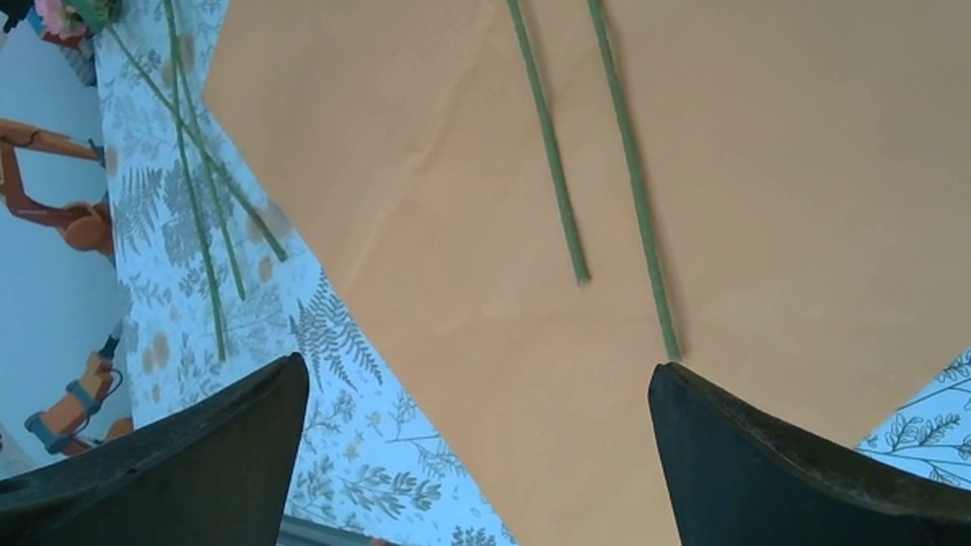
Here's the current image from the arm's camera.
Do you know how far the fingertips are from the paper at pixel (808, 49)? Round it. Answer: Approx. 0.21 m.
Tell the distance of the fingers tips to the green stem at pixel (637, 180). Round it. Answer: Approx. 0.19 m.
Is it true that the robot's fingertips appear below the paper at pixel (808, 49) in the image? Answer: Yes.
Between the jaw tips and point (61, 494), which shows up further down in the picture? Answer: Point (61, 494).
